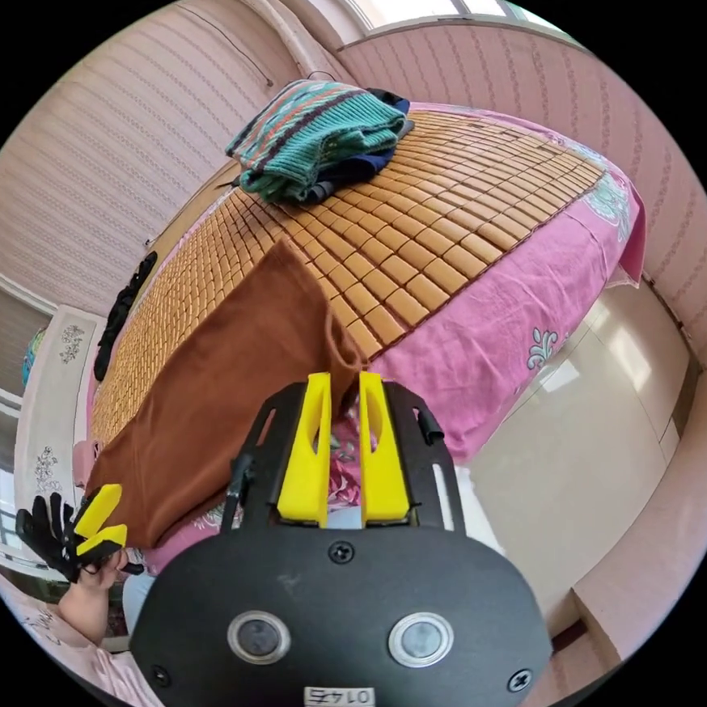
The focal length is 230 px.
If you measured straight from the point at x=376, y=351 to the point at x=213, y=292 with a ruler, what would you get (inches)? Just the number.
13.2
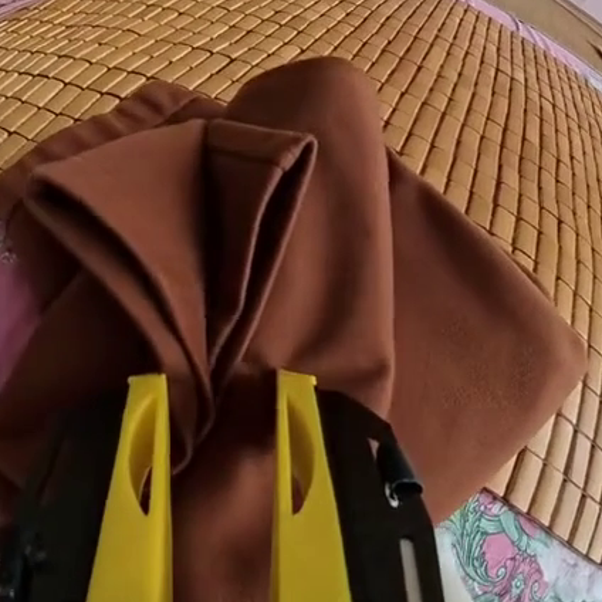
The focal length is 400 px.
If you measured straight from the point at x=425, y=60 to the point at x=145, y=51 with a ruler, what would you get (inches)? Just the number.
12.8
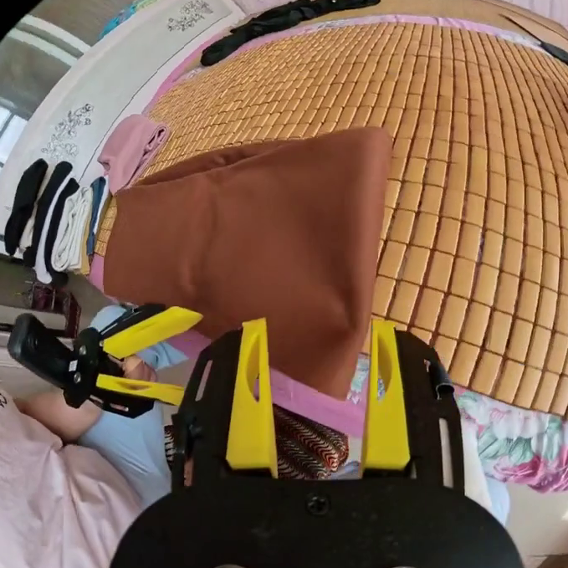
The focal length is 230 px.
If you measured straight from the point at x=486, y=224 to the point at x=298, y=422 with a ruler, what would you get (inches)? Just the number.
24.0
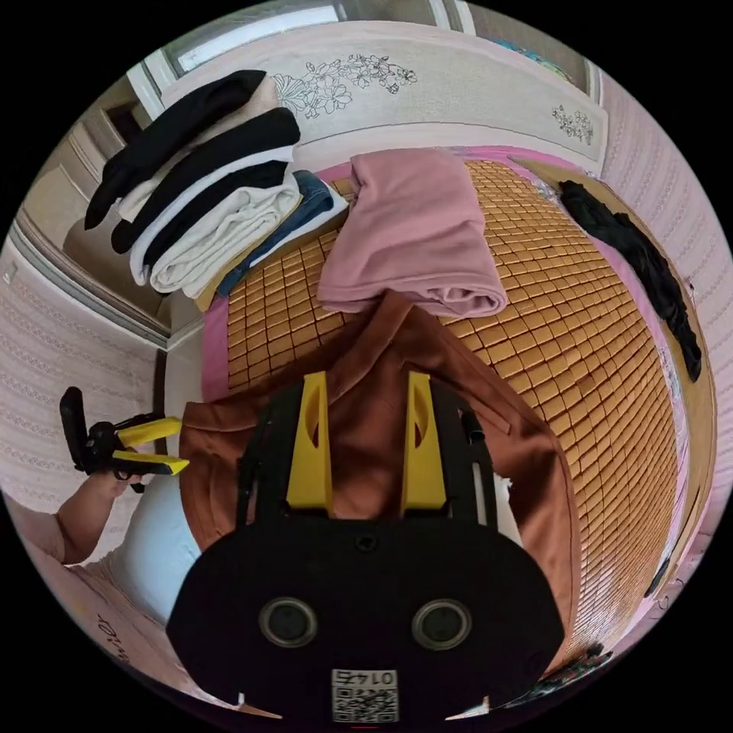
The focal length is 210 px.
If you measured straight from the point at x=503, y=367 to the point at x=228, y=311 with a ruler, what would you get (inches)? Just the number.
17.4
